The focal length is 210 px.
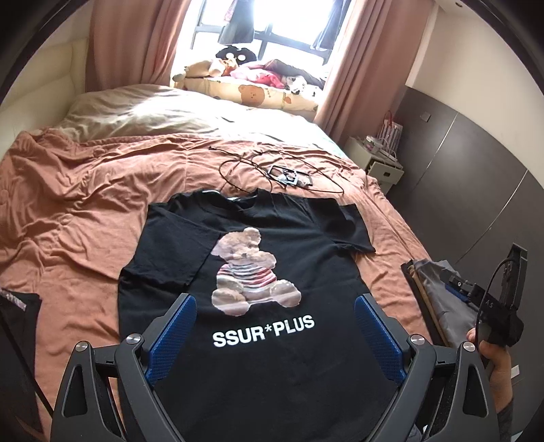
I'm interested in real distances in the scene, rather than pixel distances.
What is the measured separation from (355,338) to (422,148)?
5.521 feet

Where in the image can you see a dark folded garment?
[17,326]

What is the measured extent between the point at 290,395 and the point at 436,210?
163.3 centimetres

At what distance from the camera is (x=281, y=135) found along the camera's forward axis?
102.0cm

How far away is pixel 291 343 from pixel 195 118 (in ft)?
3.25

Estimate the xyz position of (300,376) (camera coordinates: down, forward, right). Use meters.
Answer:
(0.250, 0.309, 0.048)

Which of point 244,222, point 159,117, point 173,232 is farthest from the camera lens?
point 159,117

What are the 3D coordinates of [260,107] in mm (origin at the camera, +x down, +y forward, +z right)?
(-962, 1366, -96)

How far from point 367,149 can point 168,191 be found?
1453mm

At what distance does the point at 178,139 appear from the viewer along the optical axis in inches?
28.72

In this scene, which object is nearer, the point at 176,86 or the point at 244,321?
the point at 244,321

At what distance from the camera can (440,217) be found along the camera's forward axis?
4.012 feet

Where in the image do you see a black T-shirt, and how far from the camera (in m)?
[272, 367], 0.313 m

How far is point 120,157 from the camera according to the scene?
1.890ft

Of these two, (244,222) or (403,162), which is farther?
(403,162)

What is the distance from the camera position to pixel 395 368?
0.06 metres

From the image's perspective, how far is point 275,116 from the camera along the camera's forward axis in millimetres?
1225

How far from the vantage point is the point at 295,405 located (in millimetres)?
269

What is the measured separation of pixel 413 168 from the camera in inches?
55.93
